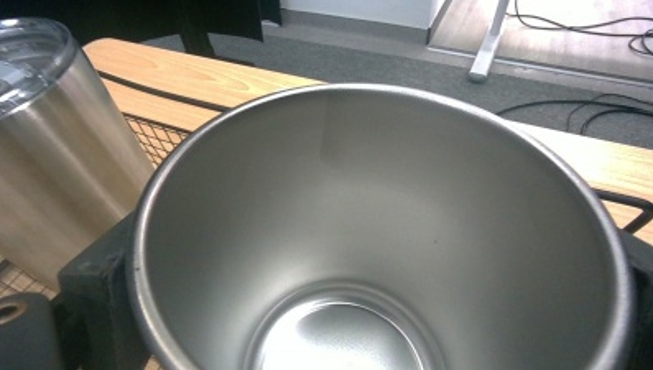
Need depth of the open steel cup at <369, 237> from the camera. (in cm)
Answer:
It's roughly 12.5 centimetres from the lens.
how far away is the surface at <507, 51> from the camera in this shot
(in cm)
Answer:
Estimated at 165.0 centimetres.
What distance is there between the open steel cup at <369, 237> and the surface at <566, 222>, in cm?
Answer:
About 6.1 centimetres apart.
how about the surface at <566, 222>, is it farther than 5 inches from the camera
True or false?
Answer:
False.
